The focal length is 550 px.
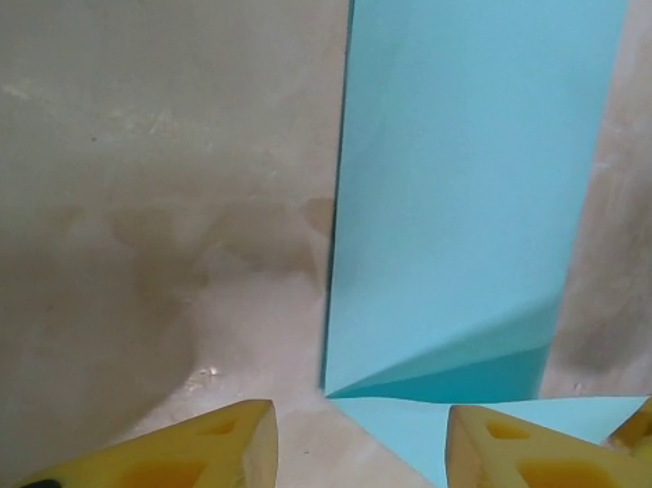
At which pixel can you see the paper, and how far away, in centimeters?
(471, 173), 13.5 centimeters

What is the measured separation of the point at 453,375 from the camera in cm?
15.9

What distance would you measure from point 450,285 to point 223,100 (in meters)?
0.082

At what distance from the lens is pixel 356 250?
118 mm

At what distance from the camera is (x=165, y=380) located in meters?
0.097

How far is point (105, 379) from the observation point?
90 millimetres

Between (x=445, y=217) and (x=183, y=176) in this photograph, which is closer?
(x=183, y=176)

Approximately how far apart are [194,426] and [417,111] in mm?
76

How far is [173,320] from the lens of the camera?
0.311ft

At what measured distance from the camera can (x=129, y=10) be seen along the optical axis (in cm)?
7.5

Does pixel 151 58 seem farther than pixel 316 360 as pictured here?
No

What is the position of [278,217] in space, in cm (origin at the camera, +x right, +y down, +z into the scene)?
(-0.9, -0.5, 10.2)

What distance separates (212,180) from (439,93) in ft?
0.186

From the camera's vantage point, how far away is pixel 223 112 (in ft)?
0.291

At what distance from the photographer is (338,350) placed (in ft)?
0.406

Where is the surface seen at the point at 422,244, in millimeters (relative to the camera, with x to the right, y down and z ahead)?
(24, 0, 131)

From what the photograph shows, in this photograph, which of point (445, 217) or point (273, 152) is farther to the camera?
point (445, 217)

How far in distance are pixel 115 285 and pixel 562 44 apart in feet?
0.420
